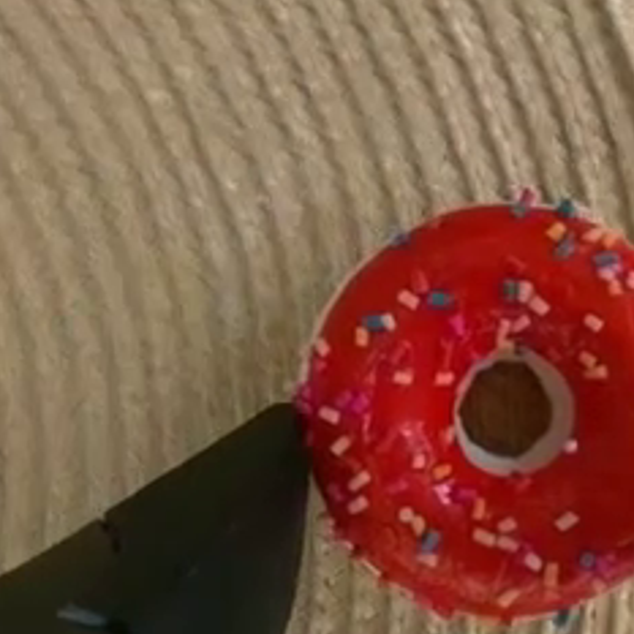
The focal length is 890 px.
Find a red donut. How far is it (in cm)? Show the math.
Position in the image: (507, 534)
Endpoints: (418, 229), (599, 592)
Size in the image = sqrt((599 - 418)^2 + (592 - 229)^2) = 406 px
Actual size: about 4.5 cm
Distance from the camera = focal length * actual size / size in the image = 890 * 4.5 / 406 = 9.9 cm
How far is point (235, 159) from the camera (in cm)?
11.8
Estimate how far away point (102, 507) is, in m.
0.115
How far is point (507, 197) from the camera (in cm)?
11.8
